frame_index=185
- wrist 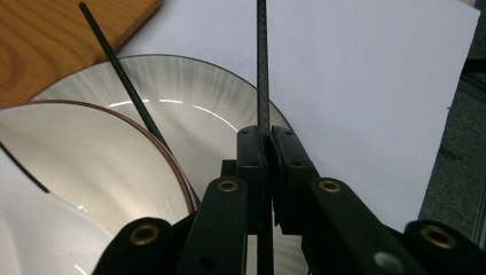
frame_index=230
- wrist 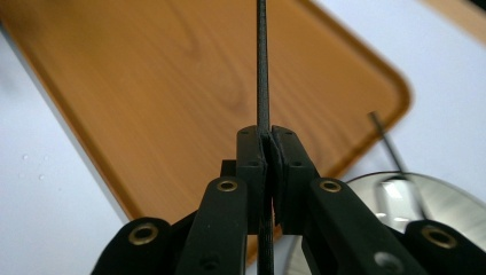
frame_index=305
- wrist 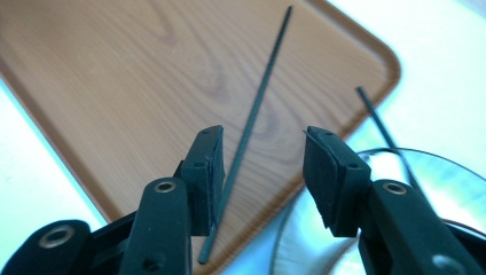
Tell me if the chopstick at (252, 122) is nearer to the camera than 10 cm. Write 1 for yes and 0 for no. 0
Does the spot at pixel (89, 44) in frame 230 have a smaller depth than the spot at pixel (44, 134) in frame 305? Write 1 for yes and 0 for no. 0
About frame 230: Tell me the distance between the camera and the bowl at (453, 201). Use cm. 18.1
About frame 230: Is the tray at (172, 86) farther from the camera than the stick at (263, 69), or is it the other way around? tray
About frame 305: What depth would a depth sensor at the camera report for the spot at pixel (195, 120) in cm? 19.6
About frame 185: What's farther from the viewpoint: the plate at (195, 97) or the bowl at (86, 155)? plate
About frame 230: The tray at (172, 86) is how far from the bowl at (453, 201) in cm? 23.9
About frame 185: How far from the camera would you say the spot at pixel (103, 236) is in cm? 11.5
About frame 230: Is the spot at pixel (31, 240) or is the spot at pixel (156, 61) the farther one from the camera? spot at pixel (156, 61)
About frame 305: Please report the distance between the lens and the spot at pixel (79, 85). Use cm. 20.0
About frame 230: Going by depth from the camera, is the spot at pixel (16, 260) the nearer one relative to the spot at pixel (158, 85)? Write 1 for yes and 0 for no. 1
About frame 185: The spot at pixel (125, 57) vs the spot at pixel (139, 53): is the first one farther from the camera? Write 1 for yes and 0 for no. 0
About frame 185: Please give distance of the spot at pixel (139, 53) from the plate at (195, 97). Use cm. 6.6
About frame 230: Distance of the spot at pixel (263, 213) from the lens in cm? 8.9
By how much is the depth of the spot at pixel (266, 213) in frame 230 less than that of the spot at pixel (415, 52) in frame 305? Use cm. 15.3
